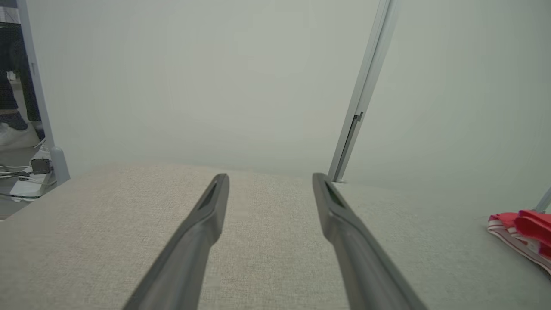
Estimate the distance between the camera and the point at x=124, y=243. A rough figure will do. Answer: About 240 millimeters.
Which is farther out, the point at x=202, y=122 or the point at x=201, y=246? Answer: My answer is the point at x=202, y=122.
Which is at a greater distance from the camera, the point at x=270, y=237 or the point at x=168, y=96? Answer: The point at x=168, y=96, I'd say.
